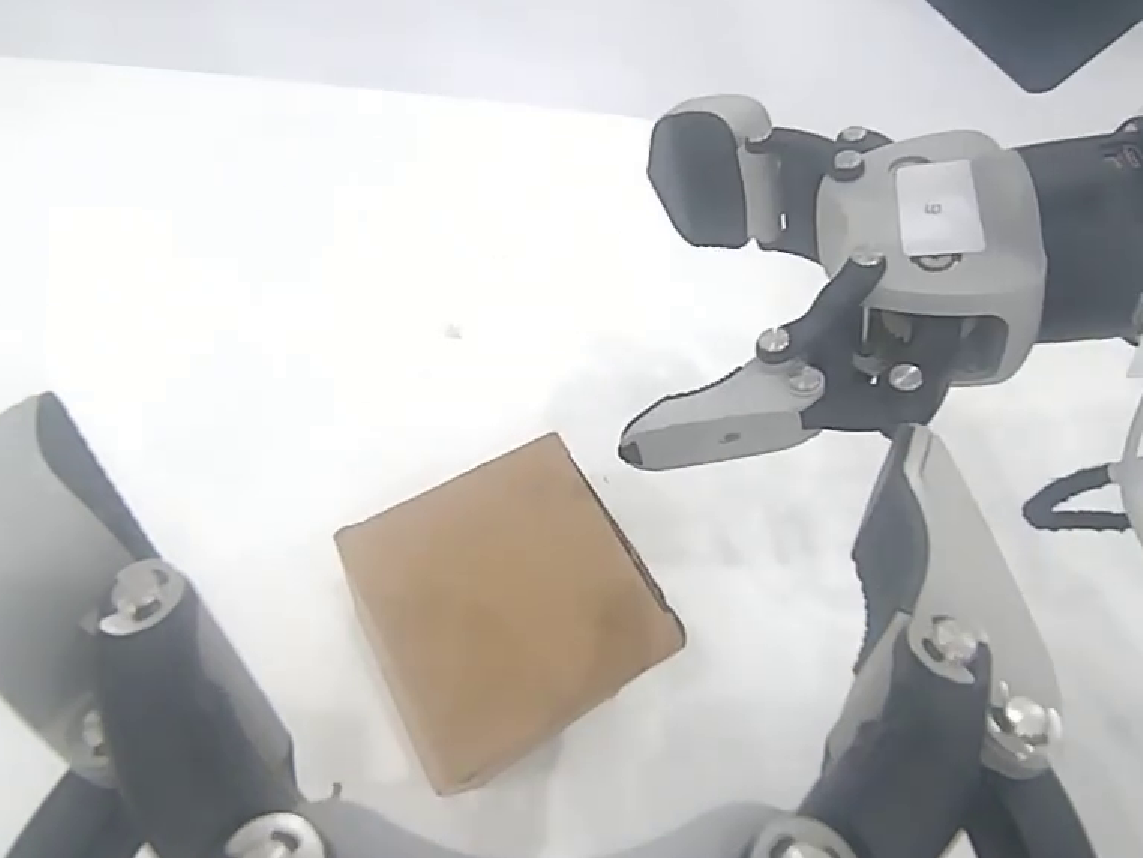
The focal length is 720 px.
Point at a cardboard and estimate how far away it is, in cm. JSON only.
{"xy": [504, 602], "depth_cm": 21.3}
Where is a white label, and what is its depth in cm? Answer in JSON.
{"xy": [938, 201], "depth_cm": 19.5}
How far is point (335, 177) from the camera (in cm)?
40.1
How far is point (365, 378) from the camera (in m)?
0.340
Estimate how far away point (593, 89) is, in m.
1.613
